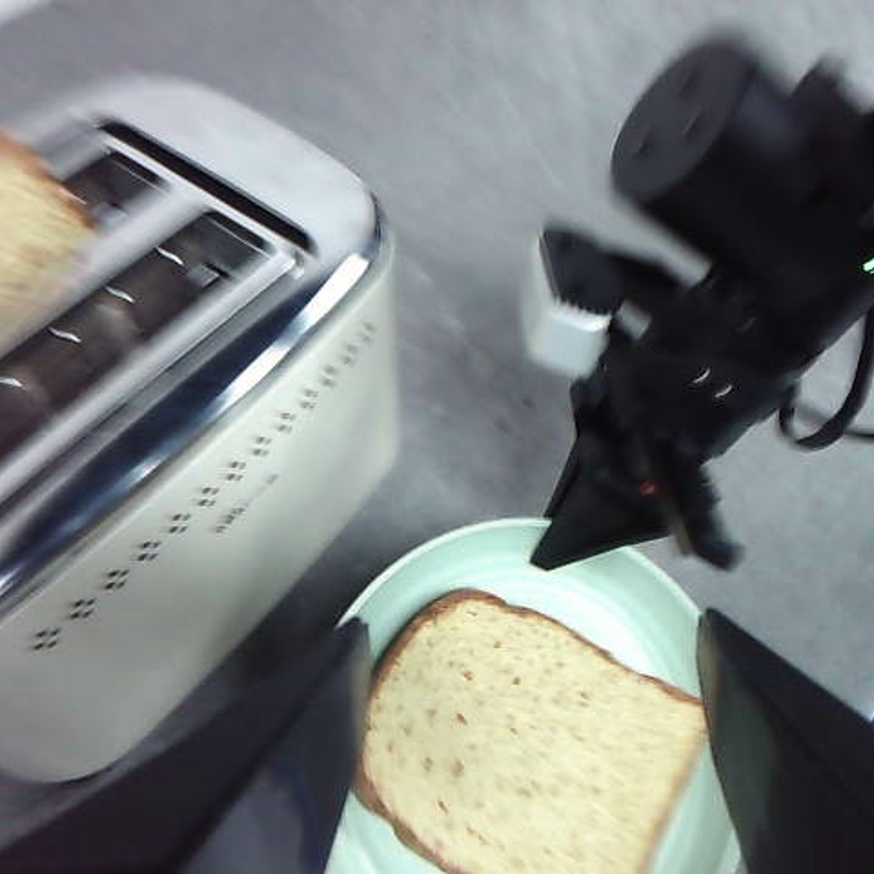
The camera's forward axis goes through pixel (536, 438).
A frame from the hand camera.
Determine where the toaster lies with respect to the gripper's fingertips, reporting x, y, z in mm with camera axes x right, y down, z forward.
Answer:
-122, -24, 146
